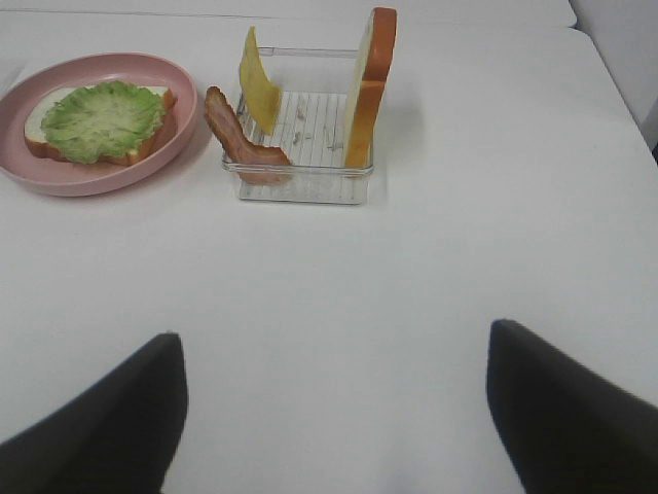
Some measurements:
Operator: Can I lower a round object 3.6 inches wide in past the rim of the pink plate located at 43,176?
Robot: yes
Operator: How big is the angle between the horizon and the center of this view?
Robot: 52 degrees
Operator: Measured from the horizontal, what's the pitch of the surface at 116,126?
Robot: 12 degrees
